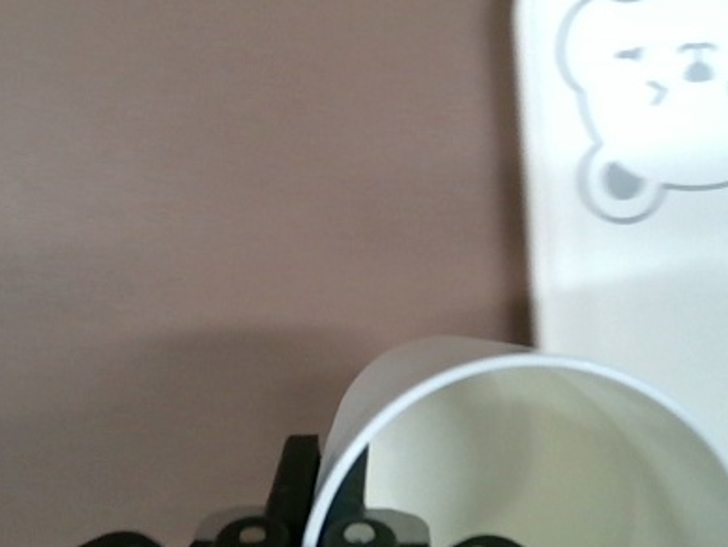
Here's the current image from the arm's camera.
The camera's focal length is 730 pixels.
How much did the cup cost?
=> The photo can't show what the cup cost, so I can't tell.
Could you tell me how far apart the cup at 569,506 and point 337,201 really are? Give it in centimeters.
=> Best guess: 12.2 cm.
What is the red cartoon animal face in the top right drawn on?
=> The cartoon animal face is grey, not red, and it is on a white object.
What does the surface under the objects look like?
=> A plain, smooth brownish surface
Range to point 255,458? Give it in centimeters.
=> 25.8 cm, roughly.
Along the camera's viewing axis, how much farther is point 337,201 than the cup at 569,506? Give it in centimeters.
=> About 6.2 cm.
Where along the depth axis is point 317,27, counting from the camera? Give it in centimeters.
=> Point 317,27 sits about 24.5 cm away.
